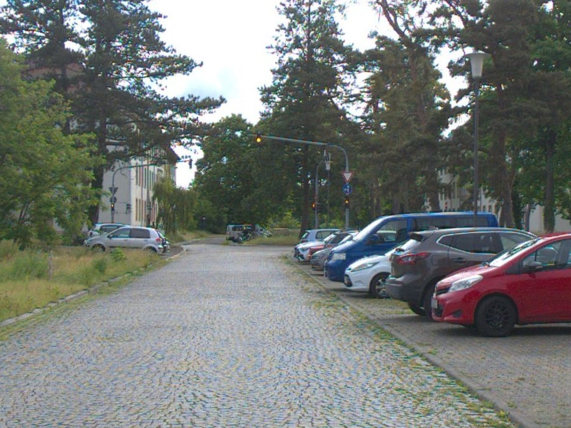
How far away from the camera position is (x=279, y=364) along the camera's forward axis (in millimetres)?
11338

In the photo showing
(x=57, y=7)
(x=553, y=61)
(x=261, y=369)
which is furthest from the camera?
(x=57, y=7)

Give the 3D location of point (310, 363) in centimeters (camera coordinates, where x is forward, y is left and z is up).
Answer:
(1167, -29, -164)

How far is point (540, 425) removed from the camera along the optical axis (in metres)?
8.17

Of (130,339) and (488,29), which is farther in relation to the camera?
(488,29)

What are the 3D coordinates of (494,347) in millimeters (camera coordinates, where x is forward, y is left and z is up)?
(13579, -2832, -1716)

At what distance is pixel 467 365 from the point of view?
463 inches

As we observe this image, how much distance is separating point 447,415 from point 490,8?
46068mm

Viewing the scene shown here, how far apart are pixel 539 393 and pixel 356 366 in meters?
2.28

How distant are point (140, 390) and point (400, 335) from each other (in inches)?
258

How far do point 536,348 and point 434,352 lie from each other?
1.48 meters

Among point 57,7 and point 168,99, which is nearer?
point 57,7

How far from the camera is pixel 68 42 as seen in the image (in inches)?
2609

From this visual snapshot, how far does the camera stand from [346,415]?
8365 millimetres

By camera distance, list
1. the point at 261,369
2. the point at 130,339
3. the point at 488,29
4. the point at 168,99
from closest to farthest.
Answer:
1. the point at 261,369
2. the point at 130,339
3. the point at 488,29
4. the point at 168,99

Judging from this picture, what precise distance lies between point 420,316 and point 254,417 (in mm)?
11006

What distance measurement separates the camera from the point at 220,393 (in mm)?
9229

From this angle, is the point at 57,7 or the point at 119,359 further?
the point at 57,7

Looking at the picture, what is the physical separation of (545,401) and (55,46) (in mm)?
64522

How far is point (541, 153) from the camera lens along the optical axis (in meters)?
63.3

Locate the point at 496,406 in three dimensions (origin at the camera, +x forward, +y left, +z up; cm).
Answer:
(934, -196, -170)

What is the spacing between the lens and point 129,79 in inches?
2818

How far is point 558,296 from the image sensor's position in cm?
1499
